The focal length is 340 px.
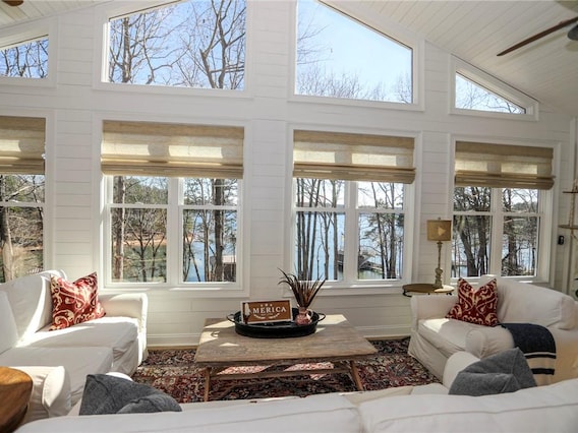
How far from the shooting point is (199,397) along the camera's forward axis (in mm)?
2695

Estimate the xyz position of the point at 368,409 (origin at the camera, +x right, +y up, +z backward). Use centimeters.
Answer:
(23, -55, -98)

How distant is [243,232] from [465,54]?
3436mm

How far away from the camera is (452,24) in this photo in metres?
3.86

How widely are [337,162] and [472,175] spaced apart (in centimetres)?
178

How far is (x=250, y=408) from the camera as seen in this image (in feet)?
3.10

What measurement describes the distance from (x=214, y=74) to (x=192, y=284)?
7.91ft

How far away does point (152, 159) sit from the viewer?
3716 millimetres

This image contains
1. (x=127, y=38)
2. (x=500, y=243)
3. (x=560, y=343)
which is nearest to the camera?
(x=560, y=343)

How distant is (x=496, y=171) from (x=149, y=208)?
4330 mm

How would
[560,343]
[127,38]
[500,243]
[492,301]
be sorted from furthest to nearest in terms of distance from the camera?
[500,243]
[127,38]
[492,301]
[560,343]

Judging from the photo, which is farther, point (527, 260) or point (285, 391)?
point (527, 260)

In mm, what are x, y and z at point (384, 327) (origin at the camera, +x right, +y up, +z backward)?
(1161, -1362, -4222)

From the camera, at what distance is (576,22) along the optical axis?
2.26 meters

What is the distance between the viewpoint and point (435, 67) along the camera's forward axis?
14.0ft

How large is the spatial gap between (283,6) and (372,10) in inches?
43.2

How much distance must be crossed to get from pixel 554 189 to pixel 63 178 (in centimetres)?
602

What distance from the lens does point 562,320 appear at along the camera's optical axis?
8.89 feet

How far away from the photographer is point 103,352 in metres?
2.38

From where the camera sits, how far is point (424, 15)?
3.90 m

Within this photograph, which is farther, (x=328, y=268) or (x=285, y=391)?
(x=328, y=268)

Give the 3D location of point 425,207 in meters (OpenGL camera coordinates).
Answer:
(1.71, 0.11, -4.32)

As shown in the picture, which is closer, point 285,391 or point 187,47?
point 285,391
